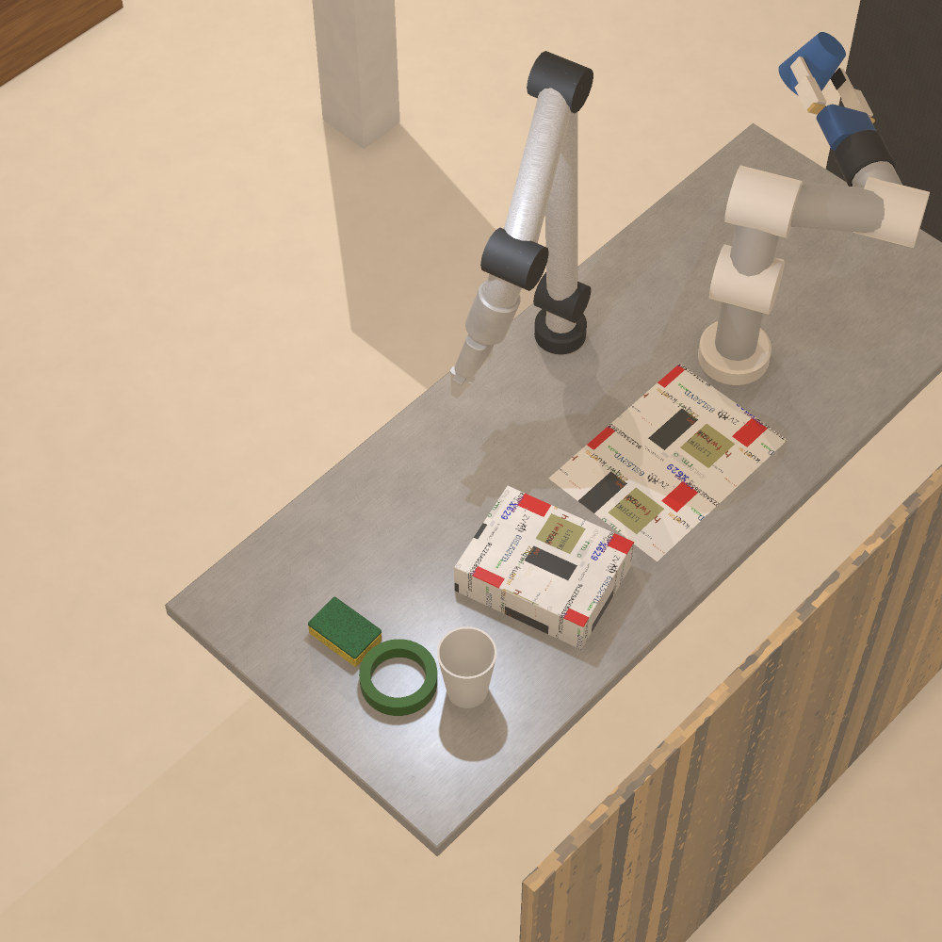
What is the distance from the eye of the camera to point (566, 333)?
300.5 cm

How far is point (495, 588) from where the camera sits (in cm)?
271.7

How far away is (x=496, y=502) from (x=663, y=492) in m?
0.259

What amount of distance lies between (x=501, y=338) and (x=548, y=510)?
0.964 ft

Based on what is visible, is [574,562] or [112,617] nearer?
[574,562]

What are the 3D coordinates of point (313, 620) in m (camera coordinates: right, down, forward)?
(-0.218, 0.206, 2.722)

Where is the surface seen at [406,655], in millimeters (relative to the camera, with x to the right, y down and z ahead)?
(-89, 253, 2712)

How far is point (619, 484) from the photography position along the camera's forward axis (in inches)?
113.60

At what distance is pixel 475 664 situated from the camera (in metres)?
2.682

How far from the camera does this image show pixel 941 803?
3365mm

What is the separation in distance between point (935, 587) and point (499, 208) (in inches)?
58.00

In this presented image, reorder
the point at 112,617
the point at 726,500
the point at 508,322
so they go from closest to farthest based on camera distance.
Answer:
the point at 508,322, the point at 726,500, the point at 112,617

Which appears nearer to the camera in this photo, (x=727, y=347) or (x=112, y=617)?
(x=727, y=347)

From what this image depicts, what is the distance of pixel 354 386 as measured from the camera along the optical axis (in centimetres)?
388.6

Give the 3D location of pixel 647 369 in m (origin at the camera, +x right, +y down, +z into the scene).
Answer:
(0.269, -0.154, 3.009)

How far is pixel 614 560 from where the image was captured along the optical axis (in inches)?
107.67

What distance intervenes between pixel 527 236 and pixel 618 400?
1.731 ft

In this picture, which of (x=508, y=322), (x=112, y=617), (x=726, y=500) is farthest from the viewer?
(x=112, y=617)

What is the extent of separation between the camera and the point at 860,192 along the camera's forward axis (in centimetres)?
280.1

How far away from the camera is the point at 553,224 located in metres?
2.789

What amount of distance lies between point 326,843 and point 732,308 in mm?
1156

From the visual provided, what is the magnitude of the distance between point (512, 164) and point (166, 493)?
1.085 m

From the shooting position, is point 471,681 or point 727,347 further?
point 727,347
